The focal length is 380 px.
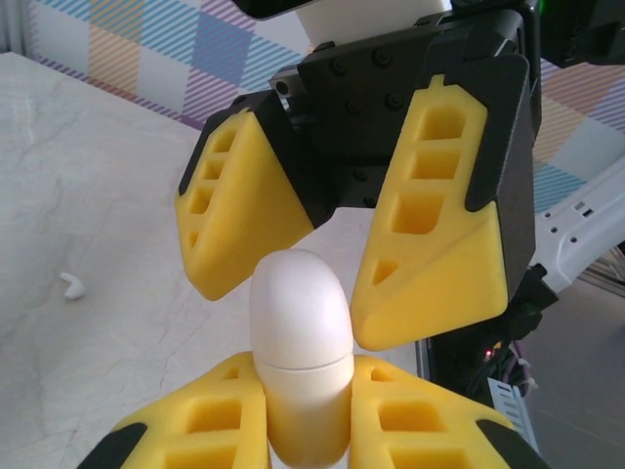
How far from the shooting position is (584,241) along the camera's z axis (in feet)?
1.106

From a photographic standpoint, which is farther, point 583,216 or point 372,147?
point 583,216

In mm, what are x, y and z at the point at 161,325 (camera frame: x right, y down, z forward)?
(-133, 83, 351)

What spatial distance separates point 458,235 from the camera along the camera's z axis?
0.247 feet

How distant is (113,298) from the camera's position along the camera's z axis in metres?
0.354

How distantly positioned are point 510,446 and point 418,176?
5.8 centimetres

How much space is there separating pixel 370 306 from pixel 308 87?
9.3 cm

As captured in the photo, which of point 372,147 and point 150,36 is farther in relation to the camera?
point 150,36

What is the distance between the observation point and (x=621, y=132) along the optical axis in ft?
1.943

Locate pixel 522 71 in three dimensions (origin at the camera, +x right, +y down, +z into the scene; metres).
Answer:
(0.047, -0.036, 0.082)

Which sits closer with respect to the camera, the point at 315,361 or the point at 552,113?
the point at 315,361

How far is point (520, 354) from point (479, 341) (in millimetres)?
119

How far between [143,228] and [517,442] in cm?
43.6

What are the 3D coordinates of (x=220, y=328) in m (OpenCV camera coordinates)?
(-0.084, 0.090, 0.370)

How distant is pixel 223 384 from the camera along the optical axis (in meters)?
0.072

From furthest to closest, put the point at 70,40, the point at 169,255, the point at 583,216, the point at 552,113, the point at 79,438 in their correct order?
the point at 70,40, the point at 552,113, the point at 169,255, the point at 583,216, the point at 79,438

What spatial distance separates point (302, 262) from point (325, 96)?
0.084 meters

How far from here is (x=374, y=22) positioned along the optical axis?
12.8 centimetres

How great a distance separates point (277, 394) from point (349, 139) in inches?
4.12

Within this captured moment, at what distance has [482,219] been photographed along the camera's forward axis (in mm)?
74

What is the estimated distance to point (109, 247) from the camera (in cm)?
39.5

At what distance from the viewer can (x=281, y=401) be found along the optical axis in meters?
0.071

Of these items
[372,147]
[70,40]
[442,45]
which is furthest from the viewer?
[70,40]
